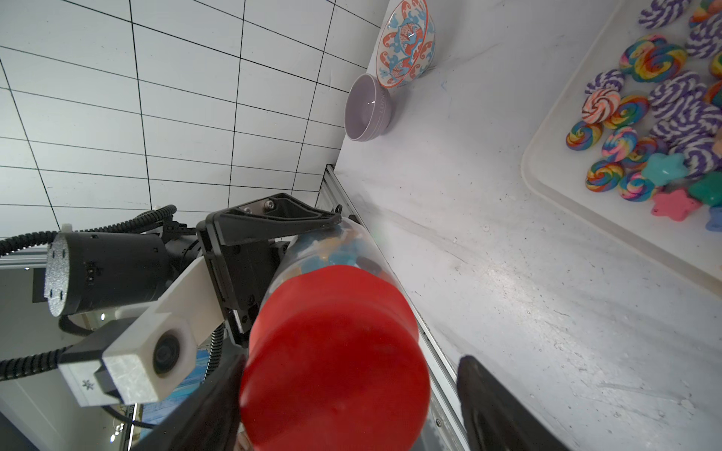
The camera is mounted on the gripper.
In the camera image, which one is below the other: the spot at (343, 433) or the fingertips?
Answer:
The spot at (343, 433).
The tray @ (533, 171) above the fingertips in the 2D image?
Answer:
Yes.
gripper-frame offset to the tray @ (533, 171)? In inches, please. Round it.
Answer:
8in right; 0in up; 8in forward.
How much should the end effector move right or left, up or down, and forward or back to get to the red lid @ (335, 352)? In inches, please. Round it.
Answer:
0in left; 1in up; 0in back.
